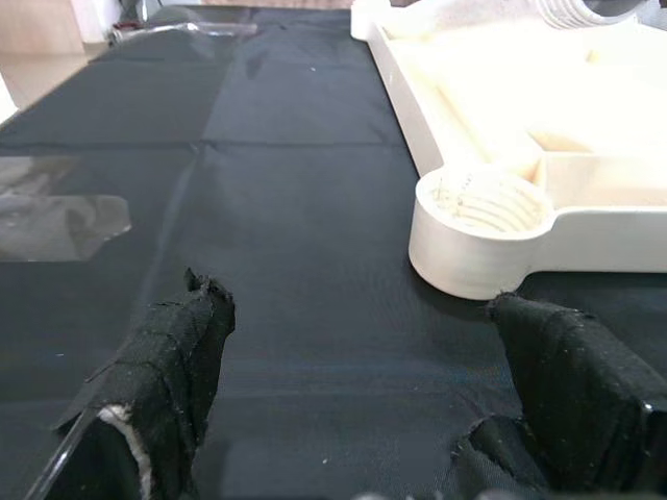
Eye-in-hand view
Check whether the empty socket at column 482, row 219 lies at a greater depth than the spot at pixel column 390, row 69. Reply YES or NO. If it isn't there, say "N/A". NO
